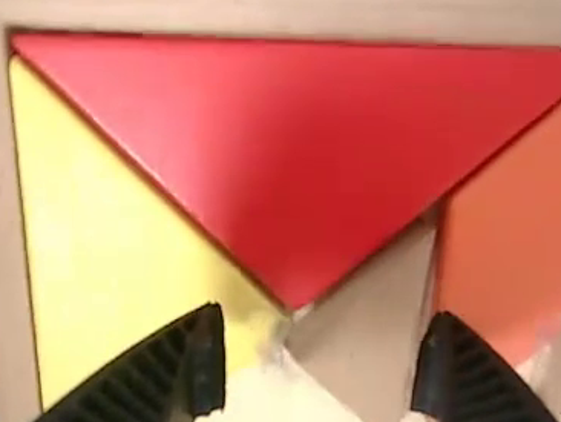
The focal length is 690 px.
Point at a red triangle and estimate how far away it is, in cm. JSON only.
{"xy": [304, 149], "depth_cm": 11.7}
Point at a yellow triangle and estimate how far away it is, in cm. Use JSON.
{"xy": [117, 263], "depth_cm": 12.7}
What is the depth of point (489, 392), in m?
0.102
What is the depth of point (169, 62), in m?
0.113
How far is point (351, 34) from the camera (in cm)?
11.1
